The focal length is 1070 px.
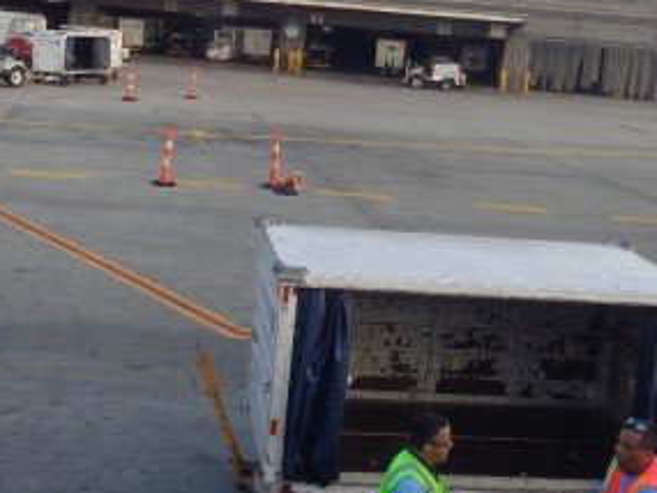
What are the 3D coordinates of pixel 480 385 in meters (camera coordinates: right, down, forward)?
(1.58, 1.44, 11.33)

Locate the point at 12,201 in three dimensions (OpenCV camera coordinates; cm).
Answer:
(-631, -90, 2123)

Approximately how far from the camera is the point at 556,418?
11129 mm

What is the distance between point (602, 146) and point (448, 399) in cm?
2917

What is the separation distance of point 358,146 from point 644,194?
9022 millimetres

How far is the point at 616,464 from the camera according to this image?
24.1 feet

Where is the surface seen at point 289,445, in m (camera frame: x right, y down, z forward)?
(-0.33, 1.65, 8.98)

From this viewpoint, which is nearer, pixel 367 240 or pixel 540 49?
pixel 367 240

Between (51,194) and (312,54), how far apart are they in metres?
47.1

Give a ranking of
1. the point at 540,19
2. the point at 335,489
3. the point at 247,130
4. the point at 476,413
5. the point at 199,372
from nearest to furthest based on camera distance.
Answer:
the point at 335,489 → the point at 476,413 → the point at 199,372 → the point at 247,130 → the point at 540,19

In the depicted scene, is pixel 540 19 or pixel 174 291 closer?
pixel 174 291

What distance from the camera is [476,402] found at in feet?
37.0

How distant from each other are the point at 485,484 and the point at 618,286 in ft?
6.60

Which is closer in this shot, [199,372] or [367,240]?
[367,240]

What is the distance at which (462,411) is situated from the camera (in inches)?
436

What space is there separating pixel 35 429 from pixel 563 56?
54922 mm

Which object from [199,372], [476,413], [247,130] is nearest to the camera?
[476,413]

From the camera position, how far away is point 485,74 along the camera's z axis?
66920 mm

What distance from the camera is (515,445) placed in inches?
405

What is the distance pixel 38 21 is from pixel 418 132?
24742 mm

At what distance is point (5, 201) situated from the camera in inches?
834

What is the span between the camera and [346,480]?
9.05 metres

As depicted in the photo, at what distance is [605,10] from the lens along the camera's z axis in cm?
6032
